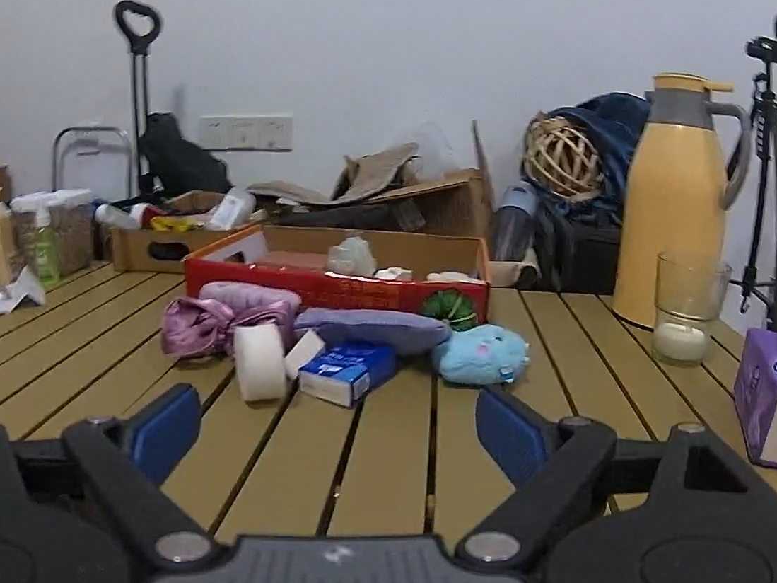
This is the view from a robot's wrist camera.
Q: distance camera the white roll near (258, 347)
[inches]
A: 15.4 in, roughly.
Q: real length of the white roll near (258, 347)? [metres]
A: Around 0.058 m, longest side.
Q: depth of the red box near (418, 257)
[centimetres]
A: The depth is 72.2 cm.
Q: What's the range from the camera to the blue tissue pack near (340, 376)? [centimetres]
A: Its depth is about 40.9 cm.
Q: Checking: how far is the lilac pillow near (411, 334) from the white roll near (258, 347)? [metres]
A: roughly 0.136 m
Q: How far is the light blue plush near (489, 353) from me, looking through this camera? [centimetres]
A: Roughly 42.5 cm from the viewpoint.
